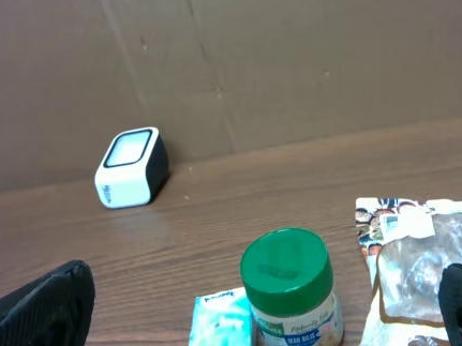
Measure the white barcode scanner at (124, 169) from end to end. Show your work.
True size ≈ 11.3 cm
Opposite edges: (95, 174), (167, 162)
Apparent size = sqrt((167 - 95)^2 + (174 - 162)^2) = 73 px
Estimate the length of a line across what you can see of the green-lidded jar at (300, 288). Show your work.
True size ≈ 5.9 cm
Opposite edges: (249, 299), (333, 282)
Apparent size = sqrt((333 - 249)^2 + (299 - 282)^2) = 86 px
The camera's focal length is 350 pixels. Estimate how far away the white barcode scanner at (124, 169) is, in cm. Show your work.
Depth = focal length * true size / apparent size = 350 * 11.3 / 73 = 54.2 cm
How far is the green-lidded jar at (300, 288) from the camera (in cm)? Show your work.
Depth = focal length * true size / apparent size = 350 * 5.9 / 86 = 24.0 cm
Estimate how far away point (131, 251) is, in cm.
44.4
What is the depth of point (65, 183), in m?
0.70
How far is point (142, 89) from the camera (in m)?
0.62
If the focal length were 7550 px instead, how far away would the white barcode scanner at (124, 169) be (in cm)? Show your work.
Depth = focal length * true size / apparent size = 7550 * 11.3 / 73 = 1168.7 cm
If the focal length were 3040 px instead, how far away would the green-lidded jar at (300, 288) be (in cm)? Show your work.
Depth = focal length * true size / apparent size = 3040 * 5.9 / 86 = 208.6 cm
